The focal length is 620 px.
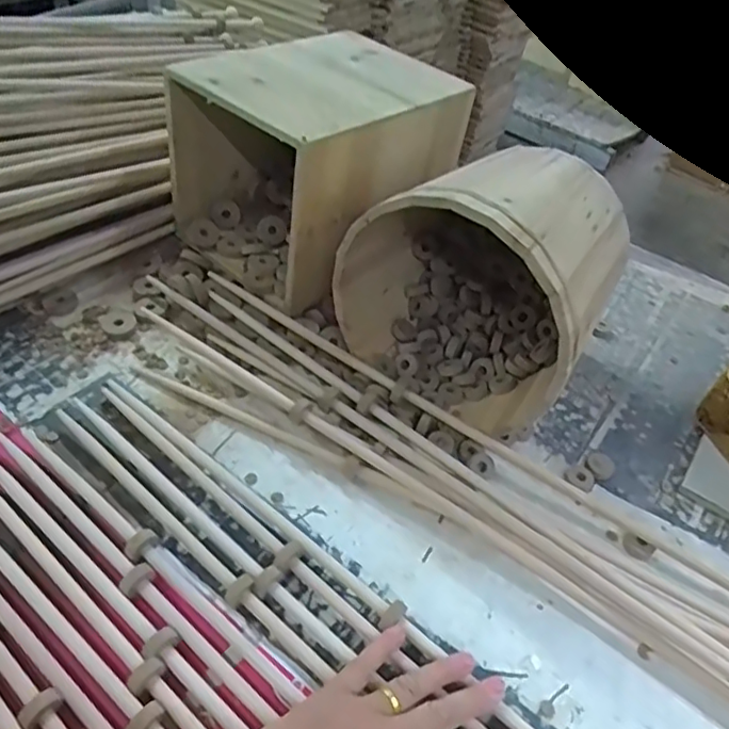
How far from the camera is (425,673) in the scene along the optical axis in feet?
1.370

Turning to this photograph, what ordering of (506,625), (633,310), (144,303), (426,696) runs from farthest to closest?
(633,310), (144,303), (506,625), (426,696)

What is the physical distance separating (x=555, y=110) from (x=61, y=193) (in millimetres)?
2020

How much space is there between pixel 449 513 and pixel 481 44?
1.355 metres

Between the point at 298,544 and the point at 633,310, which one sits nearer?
the point at 298,544

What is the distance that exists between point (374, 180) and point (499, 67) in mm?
1162

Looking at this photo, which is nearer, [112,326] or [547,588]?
[547,588]

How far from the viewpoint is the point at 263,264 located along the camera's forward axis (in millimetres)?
679

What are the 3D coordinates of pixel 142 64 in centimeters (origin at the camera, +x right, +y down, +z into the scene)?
(-27.2, -36.7, 75.6)

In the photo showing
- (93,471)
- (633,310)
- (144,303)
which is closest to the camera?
(93,471)

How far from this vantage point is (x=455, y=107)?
2.212 feet

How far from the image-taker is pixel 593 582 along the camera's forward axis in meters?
0.509

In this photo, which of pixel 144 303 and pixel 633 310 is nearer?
pixel 144 303

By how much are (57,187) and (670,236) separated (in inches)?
76.65

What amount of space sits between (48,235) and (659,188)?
2.139 m

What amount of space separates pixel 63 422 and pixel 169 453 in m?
0.102

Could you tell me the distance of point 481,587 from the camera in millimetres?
498

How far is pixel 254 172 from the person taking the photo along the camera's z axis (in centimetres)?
73.5

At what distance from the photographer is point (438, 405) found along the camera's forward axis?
60.9 cm

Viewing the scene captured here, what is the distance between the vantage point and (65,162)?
0.650 meters

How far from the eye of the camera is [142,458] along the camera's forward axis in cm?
54.5

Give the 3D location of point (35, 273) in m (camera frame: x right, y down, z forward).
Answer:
(-0.344, -0.095, 0.647)

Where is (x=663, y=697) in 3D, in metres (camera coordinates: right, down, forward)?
(0.219, 0.244, 0.452)
